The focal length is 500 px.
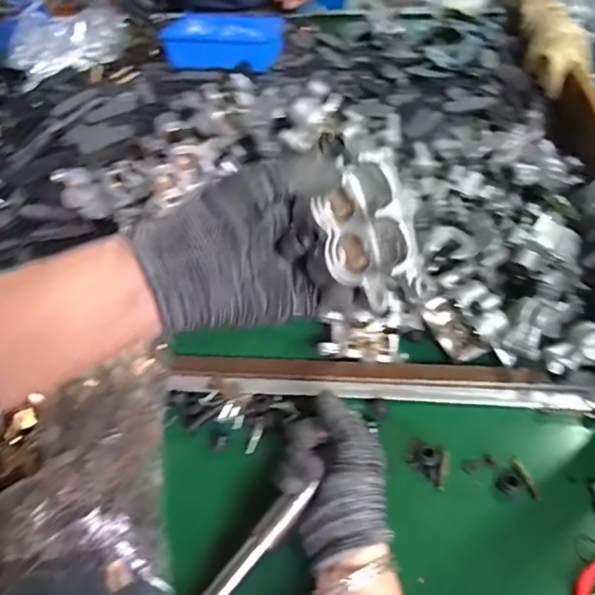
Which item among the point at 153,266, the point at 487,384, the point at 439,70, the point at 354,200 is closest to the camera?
the point at 153,266

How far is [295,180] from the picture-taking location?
0.268 meters

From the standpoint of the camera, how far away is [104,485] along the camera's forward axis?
1.255ft

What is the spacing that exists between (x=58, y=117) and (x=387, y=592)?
735 millimetres

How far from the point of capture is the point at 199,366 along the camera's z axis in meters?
0.493

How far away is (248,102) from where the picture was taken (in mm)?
568

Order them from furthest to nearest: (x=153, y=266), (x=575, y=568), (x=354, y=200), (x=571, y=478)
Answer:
1. (x=571, y=478)
2. (x=575, y=568)
3. (x=354, y=200)
4. (x=153, y=266)

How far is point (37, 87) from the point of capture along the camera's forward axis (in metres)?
0.869

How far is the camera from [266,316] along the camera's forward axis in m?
0.302

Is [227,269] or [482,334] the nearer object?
[227,269]

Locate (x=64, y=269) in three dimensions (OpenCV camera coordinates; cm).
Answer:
(-12.0, -1.4, 25.5)

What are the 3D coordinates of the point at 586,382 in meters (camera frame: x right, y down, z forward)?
(0.277, 0.082, 0.475)

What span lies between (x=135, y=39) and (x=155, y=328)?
36.60 inches

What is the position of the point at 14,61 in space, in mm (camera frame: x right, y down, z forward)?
(-484, -404, 849)

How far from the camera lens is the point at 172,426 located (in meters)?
0.462

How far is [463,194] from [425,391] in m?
0.250

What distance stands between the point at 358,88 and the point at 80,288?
0.709 meters

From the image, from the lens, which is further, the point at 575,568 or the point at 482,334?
the point at 482,334

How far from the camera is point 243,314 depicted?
29.4 centimetres

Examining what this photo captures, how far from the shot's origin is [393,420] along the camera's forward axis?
458mm

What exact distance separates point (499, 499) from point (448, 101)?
0.573 meters

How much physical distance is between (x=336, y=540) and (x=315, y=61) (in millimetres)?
848

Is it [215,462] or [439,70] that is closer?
[215,462]
